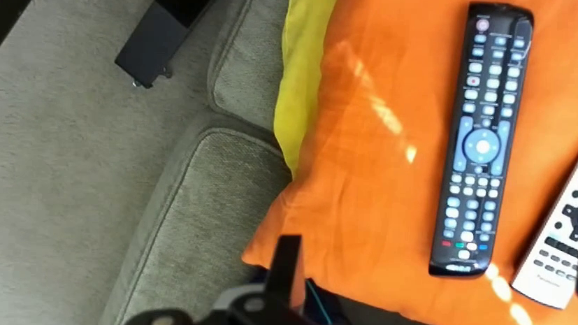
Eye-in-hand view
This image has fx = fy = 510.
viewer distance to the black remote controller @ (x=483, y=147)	37.0 cm.
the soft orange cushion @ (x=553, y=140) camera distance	38.0 cm.
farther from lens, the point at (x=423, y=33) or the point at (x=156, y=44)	The point at (x=156, y=44).
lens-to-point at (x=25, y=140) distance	115.0 cm.
